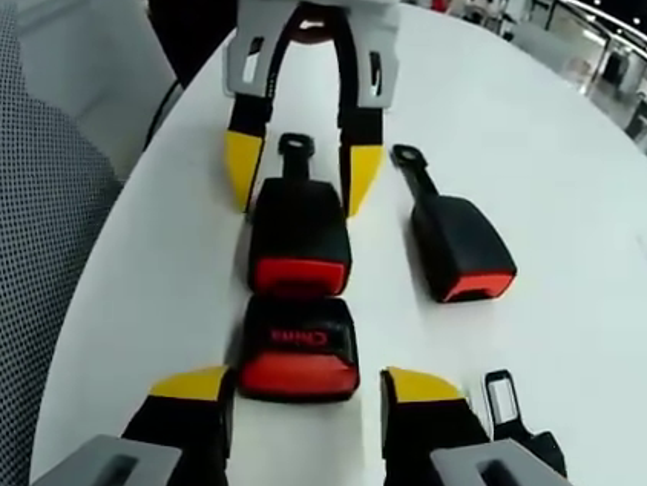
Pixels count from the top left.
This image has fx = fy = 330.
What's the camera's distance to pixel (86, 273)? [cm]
15.6 cm
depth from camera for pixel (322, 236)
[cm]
16.5 cm
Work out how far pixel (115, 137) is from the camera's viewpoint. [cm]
26.2 cm
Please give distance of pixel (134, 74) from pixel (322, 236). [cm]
27.2 cm
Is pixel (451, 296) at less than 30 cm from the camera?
yes
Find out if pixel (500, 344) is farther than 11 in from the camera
no
